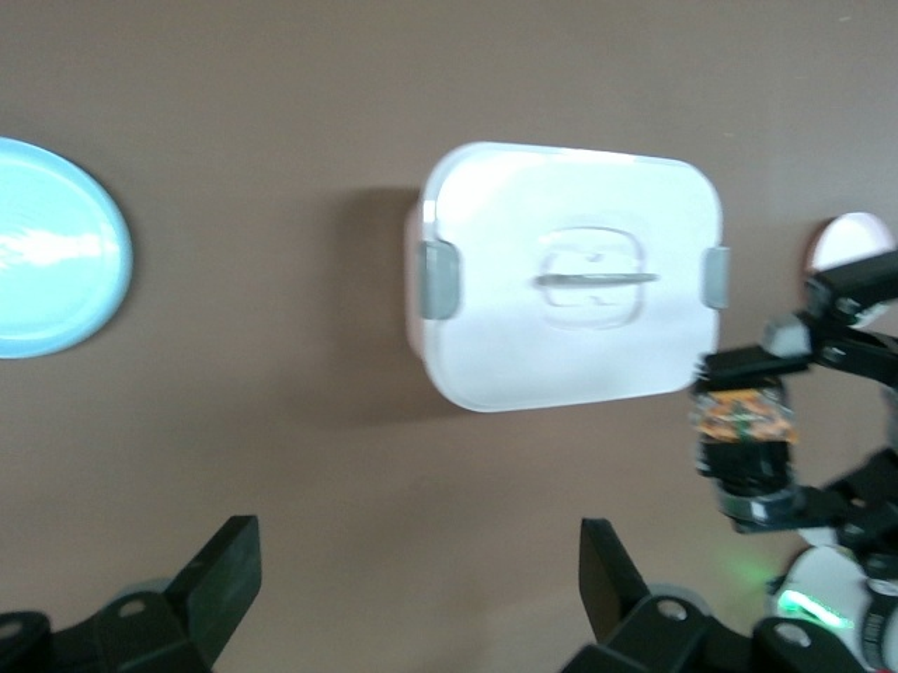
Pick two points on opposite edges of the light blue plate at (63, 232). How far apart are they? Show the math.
Actual size ≈ 16.4 cm
Edges: (65, 160), (65, 348)
Apparent size = 348 − 160 = 188 px
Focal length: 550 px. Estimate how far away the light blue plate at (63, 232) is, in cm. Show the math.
Depth = focal length × actual size ÷ apparent size = 550 × 16.4 ÷ 188 = 48.0 cm
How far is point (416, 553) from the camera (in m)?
0.645
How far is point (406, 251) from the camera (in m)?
0.603
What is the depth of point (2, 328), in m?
0.470
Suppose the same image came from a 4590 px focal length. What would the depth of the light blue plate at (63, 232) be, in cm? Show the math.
Depth = focal length × actual size ÷ apparent size = 4590 × 16.4 ÷ 188 = 400.4 cm
